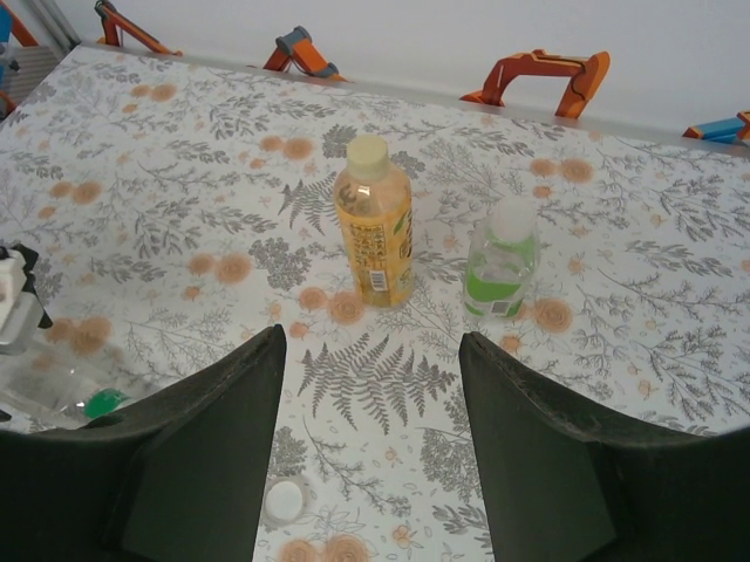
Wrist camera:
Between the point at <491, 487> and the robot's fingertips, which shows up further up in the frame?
the robot's fingertips
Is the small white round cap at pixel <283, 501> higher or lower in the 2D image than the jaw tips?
lower
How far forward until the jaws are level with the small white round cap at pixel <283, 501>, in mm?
32 mm
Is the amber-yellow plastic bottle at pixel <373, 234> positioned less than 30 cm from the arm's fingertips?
yes
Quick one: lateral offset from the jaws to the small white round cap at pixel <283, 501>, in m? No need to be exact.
left by 0.08 m
